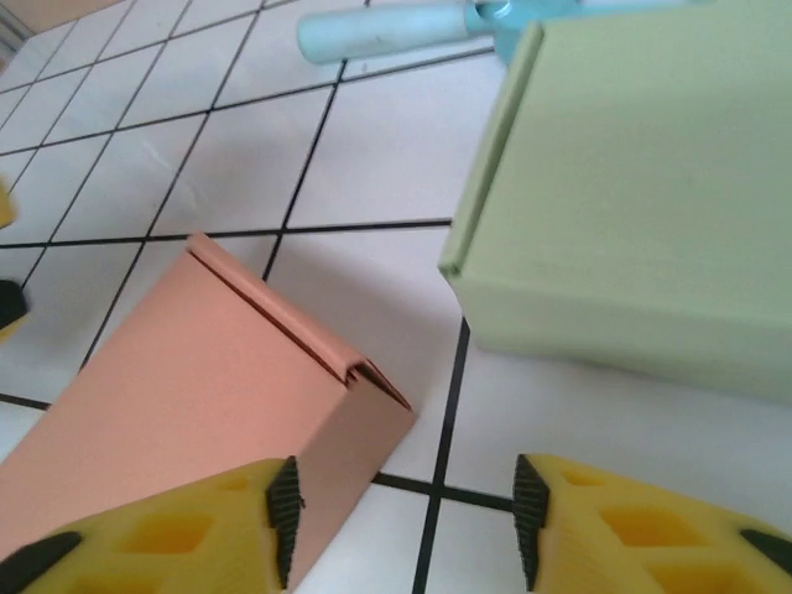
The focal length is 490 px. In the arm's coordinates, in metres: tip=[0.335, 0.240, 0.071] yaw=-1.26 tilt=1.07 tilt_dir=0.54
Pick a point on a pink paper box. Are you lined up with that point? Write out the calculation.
Pink paper box: pixel (212, 396)
Spot straight below the gripper: (488, 524)
Gap right in the picture: about -0.071 m
Gap up in the picture: about 0.035 m
Picture right, in the arm's axes = (cos(yaw), sin(yaw)) = (cos(-1.26), sin(-1.26)) = (0.306, -0.952)
Picture up, in the arm's axes = (-sin(yaw), cos(yaw)) = (0.952, 0.306)
Move = gap right * picture right + gap up * picture up = -0.071 * (0.306, -0.952) + 0.035 * (0.952, 0.306) = (0.012, 0.078) m
New position = tip + move = (0.335, 0.240) + (0.012, 0.078) = (0.347, 0.318) m
Distance to move = sqrt(0.012^2 + 0.078^2) = 0.079 m
Lined up (within 0.02 m)? 0.079 >= 0.02, so no
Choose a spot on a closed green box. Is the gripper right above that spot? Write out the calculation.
Closed green box: pixel (644, 210)
Spot straight below the gripper: (488, 524)
Gap right in the picture: about 0.058 m
Gap up in the picture: about 0.062 m
Picture right, in the arm's axes = (cos(yaw), sin(yaw)) = (cos(-1.26), sin(-1.26)) = (0.306, -0.952)
Picture up, in the arm's axes = (-sin(yaw), cos(yaw)) = (0.952, 0.306)
Move = gap right * picture right + gap up * picture up = 0.058 * (0.306, -0.952) + 0.062 * (0.952, 0.306) = (0.077, -0.036) m
New position = tip + move = (0.335, 0.240) + (0.077, -0.036) = (0.412, 0.204) m
Distance to move = sqrt(0.077^2 + (-0.036)^2) = 0.085 m
Lined up (within 0.02 m)? 0.085 >= 0.02, so no
